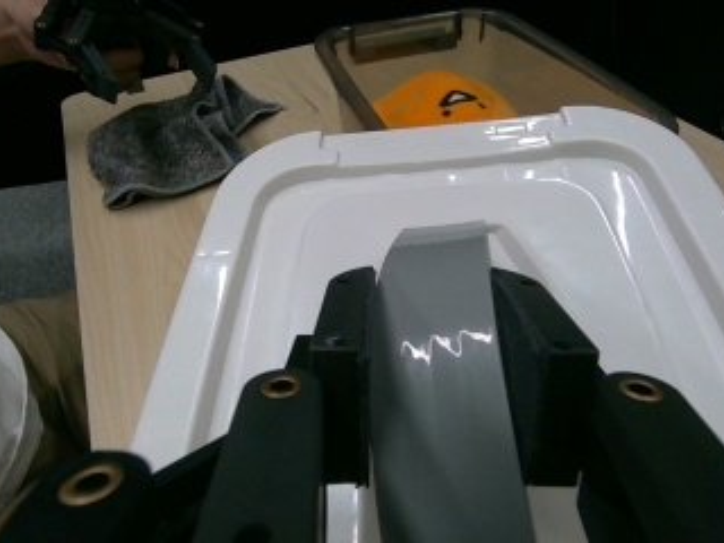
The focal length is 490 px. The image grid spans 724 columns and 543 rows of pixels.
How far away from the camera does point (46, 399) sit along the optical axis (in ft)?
1.423

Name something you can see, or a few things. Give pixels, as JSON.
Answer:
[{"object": "grey handle strap", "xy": [446, 340]}]

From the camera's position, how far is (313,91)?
0.600 metres

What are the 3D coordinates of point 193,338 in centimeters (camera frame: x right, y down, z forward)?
(-4.3, 1.7, 12.7)

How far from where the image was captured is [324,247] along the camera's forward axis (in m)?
0.163

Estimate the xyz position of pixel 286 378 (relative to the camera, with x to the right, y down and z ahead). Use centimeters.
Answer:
(-1.1, 1.5, 7.1)

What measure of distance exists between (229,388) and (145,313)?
0.267 meters

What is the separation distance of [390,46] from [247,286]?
320 millimetres

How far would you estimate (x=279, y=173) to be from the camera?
0.593ft

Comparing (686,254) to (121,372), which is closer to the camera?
(686,254)

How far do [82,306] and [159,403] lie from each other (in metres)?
0.301

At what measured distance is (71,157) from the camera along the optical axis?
1.695 ft

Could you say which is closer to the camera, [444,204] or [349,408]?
[349,408]

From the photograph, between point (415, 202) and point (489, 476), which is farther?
point (415, 202)

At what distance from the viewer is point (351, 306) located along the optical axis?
0.278 feet

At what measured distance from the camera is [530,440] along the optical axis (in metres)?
0.073

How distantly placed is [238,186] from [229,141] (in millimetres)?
327

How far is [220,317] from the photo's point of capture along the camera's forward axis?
0.434 feet
